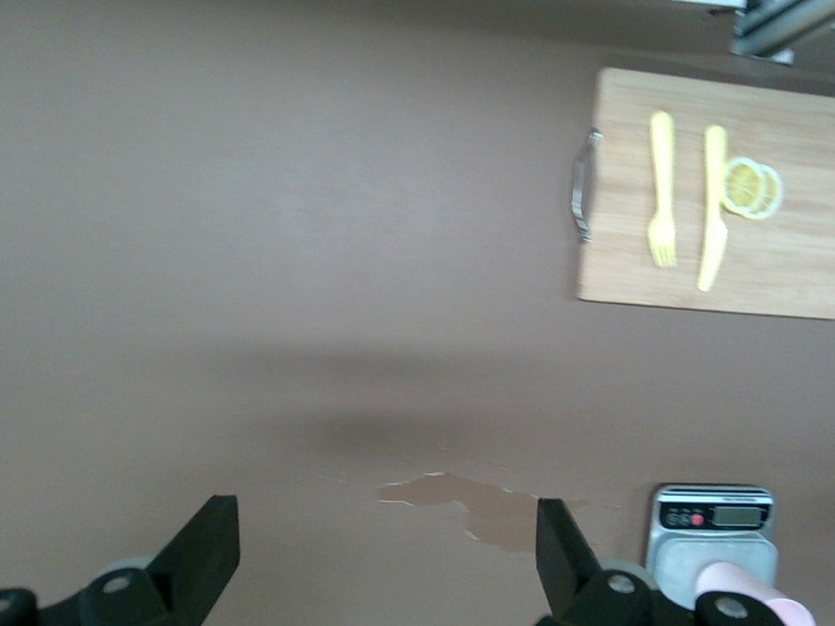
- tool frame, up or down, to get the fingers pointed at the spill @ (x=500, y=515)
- down
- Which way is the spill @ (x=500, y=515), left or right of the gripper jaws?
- right
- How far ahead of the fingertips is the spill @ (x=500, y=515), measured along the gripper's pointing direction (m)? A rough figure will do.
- 0.38 m
